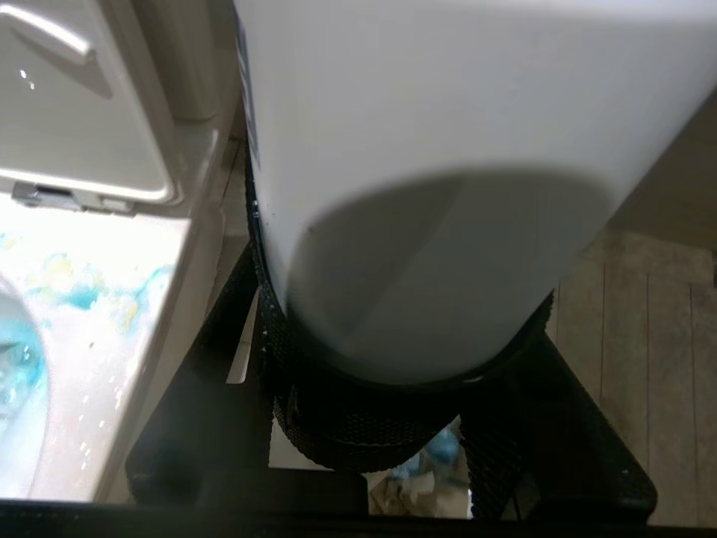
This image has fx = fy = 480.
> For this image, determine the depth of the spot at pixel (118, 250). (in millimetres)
about 380 millimetres
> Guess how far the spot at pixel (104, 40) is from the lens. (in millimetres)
about 230 millimetres
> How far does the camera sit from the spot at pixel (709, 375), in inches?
about 34.1 inches
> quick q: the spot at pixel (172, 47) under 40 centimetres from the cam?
yes
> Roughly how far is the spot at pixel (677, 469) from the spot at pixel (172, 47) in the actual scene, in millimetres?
about 932 millimetres
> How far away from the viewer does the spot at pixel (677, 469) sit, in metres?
about 0.805 metres
